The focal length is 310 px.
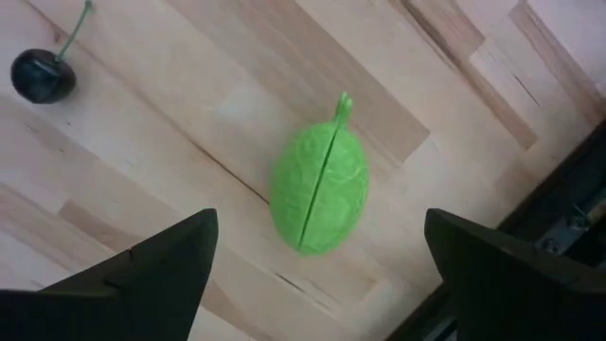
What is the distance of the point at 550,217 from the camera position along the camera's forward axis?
18.9 centimetres

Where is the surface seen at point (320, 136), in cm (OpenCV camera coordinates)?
(0.9, -1.5, 14.2)

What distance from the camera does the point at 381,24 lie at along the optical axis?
0.539 feet

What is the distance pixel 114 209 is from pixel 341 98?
0.477 ft

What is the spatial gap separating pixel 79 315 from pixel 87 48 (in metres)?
0.157

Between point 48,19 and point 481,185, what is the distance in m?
0.257

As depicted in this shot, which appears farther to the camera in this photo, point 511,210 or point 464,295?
point 511,210

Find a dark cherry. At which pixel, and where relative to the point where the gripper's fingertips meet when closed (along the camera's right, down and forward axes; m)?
[43, 77], offset (-0.130, -0.061, 0.032)

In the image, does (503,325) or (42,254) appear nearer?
(503,325)

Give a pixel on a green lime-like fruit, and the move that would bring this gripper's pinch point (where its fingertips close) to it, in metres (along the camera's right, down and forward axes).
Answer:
(320, 185), offset (-0.002, -0.011, 0.031)

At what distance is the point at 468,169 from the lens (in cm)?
18.9

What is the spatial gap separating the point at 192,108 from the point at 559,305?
0.164 m

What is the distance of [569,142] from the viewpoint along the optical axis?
0.190 metres

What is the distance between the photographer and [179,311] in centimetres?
7.7

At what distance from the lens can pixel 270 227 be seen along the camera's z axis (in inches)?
7.40

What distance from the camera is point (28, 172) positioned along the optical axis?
0.552ft

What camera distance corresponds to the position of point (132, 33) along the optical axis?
0.510 feet

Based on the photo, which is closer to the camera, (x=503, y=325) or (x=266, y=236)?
(x=503, y=325)

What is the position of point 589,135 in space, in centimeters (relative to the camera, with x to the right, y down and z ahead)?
(18.0, -2.0, 18.9)
